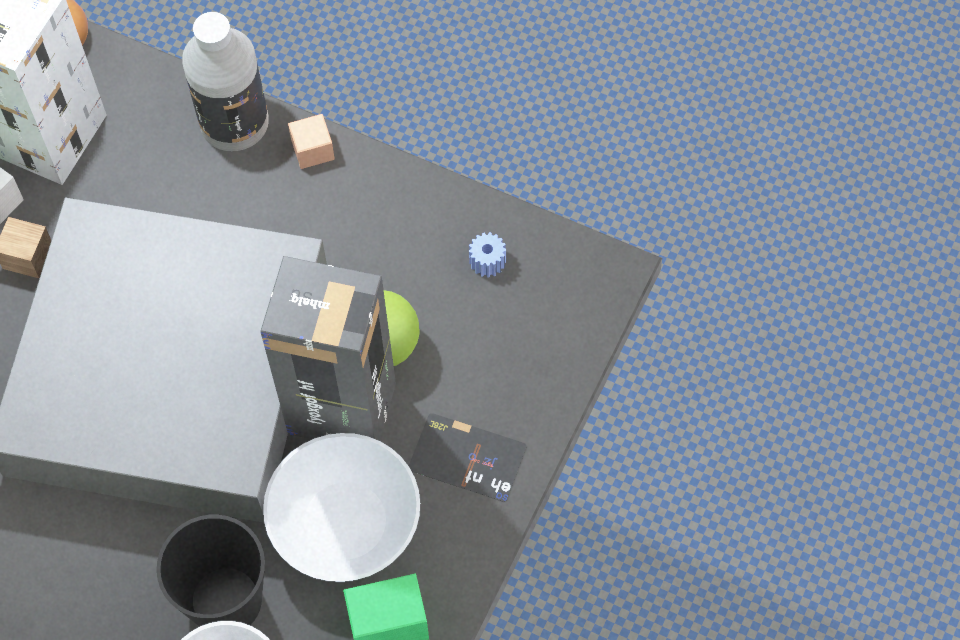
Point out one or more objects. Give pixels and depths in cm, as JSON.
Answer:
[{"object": "bottle", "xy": [225, 84], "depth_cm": 171.0}, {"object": "card", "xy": [467, 457], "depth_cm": 168.1}]

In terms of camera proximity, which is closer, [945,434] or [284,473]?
[284,473]

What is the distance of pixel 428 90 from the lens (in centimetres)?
273.3

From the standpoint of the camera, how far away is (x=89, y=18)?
278.9 centimetres

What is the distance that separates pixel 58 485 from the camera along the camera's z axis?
167.4 centimetres

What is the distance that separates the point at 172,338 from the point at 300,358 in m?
0.174

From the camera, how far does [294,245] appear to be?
1700 millimetres

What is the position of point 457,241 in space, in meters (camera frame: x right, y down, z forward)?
(-0.019, -0.068, 1.766)

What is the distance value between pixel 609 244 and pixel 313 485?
1.093 ft

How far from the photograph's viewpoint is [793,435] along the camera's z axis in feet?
8.255

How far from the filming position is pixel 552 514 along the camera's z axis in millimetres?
2478

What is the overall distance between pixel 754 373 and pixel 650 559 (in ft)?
0.916

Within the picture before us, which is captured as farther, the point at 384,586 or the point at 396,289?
the point at 396,289

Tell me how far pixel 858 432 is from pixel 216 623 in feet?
3.909

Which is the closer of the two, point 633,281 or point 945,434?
point 633,281

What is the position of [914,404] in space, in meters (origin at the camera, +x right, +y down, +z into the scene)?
(0.539, 0.105, 2.531)

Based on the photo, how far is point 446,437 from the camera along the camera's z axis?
1.689 m

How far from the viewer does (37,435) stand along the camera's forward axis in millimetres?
1631
